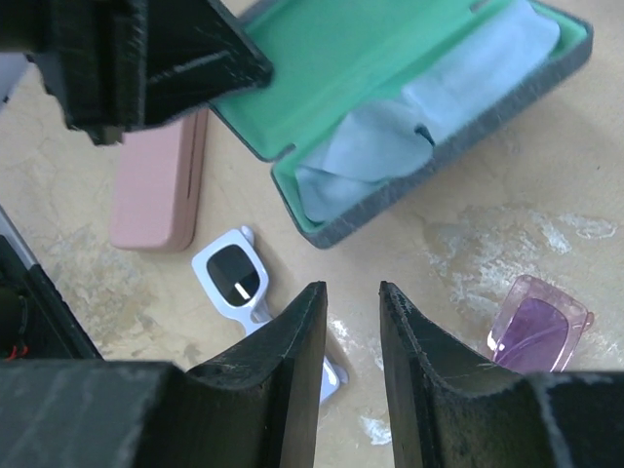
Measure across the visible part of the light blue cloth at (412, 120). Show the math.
Physical size: about 14.5 cm
Endpoints: (300, 196), (557, 24)
Size in pixels = sqrt((557 - 300)^2 + (196 - 24)^2) = 309 px
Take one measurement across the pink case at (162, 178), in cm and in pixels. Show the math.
Physical size: about 7.2 cm
Endpoints: (117, 174), (200, 183)
Size in pixels = sqrt((200 - 117)^2 + (183 - 174)^2) = 83 px
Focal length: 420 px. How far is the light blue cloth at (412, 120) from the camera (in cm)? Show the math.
Depth = focal length * physical size / size in pixels = 420 * 14.5 / 309 = 19.7 cm
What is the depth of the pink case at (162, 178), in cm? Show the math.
Depth = focal length * physical size / size in pixels = 420 * 7.2 / 83 = 36.4 cm
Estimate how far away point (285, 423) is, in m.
0.07
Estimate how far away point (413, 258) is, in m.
0.29
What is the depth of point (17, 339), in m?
0.39
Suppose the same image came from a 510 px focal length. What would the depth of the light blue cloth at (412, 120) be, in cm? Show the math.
Depth = focal length * physical size / size in pixels = 510 * 14.5 / 309 = 23.9 cm
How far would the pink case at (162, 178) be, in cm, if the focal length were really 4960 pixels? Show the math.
Depth = focal length * physical size / size in pixels = 4960 * 7.2 / 83 = 430.3 cm
